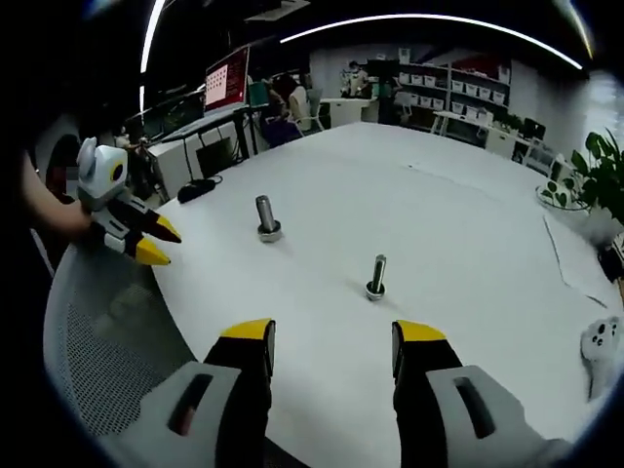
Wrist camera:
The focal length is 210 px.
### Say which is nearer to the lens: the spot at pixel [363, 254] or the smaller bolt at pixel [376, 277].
The smaller bolt at pixel [376, 277]

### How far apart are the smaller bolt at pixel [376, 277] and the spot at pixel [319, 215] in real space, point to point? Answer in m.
About 0.178 metres

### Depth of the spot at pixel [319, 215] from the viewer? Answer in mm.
About 346 millimetres

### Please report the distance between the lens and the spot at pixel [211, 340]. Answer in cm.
About 17.8 centimetres

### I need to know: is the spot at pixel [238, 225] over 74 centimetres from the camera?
Nope

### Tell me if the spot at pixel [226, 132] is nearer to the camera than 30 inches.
Nope

